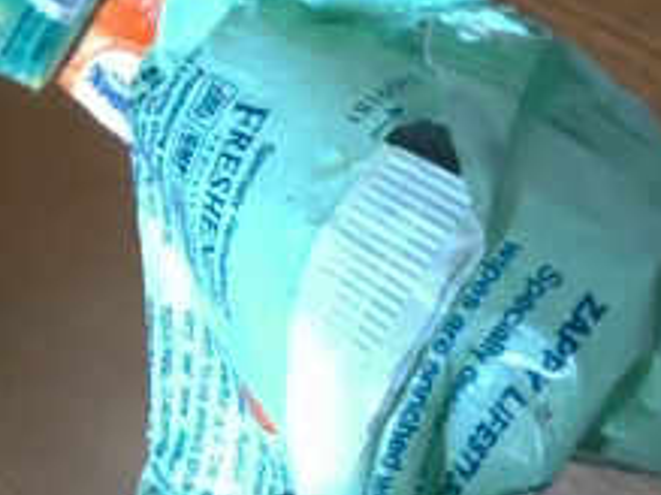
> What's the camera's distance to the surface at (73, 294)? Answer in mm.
348 mm
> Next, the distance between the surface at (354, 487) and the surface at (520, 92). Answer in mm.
38 mm
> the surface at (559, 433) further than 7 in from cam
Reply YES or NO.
NO
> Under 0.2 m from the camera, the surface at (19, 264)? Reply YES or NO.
NO
